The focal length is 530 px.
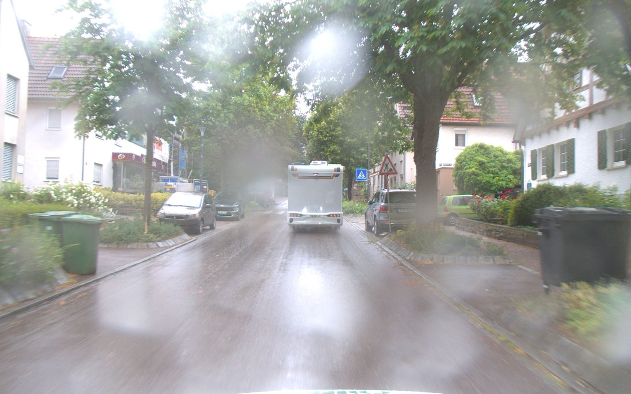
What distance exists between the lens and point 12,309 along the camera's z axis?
22.8ft

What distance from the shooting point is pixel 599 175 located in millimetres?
18803

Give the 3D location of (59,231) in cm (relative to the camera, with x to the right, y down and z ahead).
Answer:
(-495, 69, 1006)

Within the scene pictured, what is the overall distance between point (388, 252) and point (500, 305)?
723 centimetres

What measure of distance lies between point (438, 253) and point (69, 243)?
795 centimetres

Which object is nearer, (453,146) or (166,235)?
(166,235)

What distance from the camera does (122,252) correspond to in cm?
1355

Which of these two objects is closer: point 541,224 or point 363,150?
point 541,224

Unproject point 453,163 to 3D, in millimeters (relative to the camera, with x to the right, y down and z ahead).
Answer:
(8833, -1953, 35383)

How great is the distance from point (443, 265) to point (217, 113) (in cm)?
2292

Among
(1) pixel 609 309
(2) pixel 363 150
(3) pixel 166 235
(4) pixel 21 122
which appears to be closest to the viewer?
(1) pixel 609 309

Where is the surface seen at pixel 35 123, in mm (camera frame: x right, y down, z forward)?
(-15672, -3689, 29098)

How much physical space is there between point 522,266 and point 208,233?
12.9 metres

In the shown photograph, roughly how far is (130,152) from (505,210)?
88.2ft

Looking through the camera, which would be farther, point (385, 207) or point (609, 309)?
point (385, 207)

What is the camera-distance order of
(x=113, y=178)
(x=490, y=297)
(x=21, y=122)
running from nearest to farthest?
(x=490, y=297) < (x=21, y=122) < (x=113, y=178)

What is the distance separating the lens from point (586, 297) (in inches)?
259

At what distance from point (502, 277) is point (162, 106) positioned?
11.2 m

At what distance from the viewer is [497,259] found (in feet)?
39.5

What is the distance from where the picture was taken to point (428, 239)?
13.5 meters

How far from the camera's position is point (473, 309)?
7.25 m

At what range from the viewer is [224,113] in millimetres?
31793

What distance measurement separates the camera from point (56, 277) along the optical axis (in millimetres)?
8242
